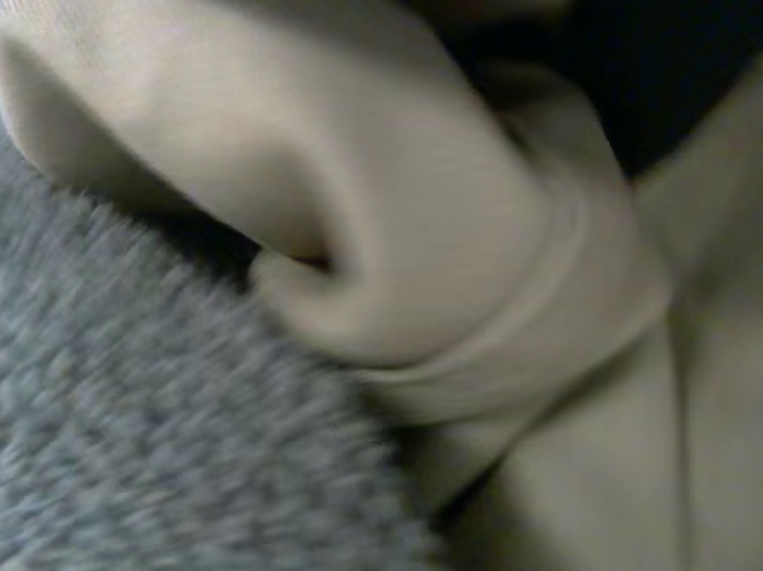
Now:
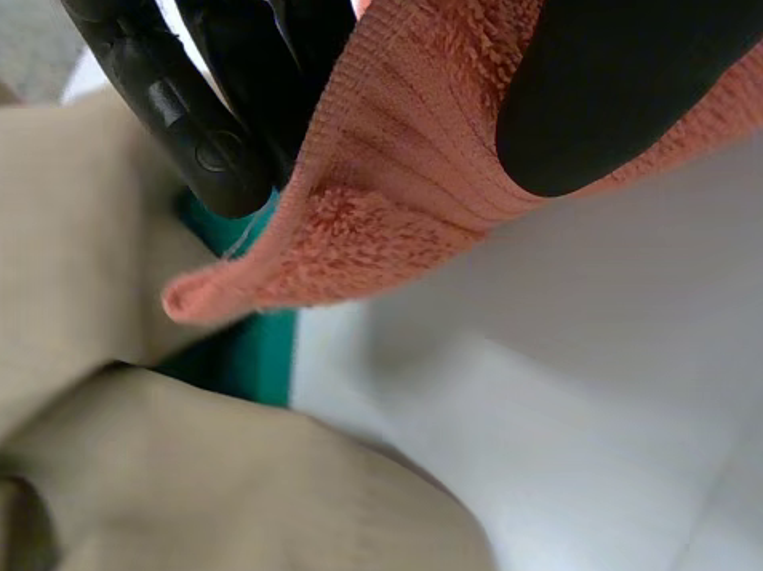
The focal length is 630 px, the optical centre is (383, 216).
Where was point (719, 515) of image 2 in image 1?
out of view
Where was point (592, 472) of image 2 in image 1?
out of view
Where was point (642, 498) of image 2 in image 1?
out of view
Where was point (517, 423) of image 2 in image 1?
out of view
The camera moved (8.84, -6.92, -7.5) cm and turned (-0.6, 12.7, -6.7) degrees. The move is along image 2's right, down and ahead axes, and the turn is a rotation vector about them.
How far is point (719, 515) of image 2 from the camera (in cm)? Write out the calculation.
In image 1: out of view, so can't triangulate
Depth by eye ≈ 11.0 cm
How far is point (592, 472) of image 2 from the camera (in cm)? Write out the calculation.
In image 1: out of view, so can't triangulate
Depth by eye ≈ 12.6 cm
